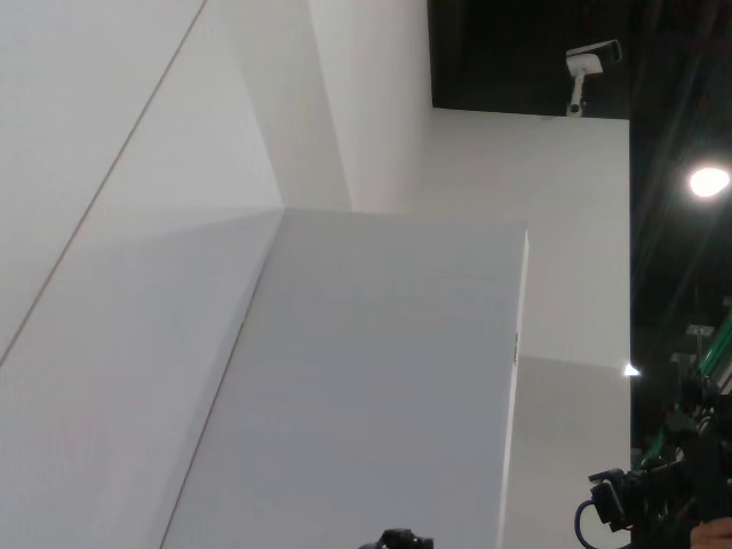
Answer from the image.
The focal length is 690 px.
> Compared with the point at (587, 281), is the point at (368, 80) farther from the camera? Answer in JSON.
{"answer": false}
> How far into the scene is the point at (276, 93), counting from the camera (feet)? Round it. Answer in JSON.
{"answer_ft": 4}
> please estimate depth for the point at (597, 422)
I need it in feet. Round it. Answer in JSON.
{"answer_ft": 6}
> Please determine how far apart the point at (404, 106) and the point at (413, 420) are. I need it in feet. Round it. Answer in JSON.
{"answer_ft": 5}
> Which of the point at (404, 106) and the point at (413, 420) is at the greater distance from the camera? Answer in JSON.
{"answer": "point at (404, 106)"}
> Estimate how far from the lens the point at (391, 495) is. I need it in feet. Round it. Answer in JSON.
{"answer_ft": 3}
